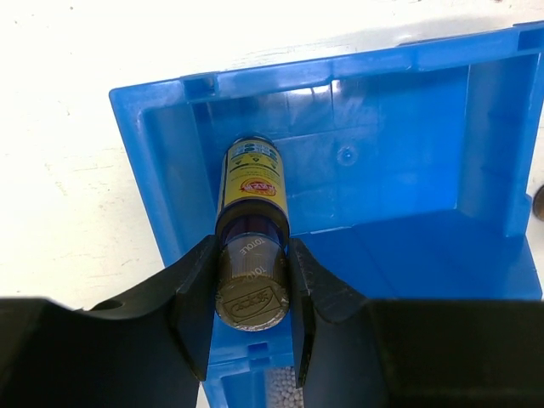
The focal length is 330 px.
### Along its longest axis, how long is the gold cap (m)? Format: JSON
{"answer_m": 0.036}

### Camera-wise, the blue bin or the gold cap, which is closer? Format: JSON
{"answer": "gold cap"}

### How much jaw opening does the gold cap require (m)? Format: JSON
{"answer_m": 0.024}

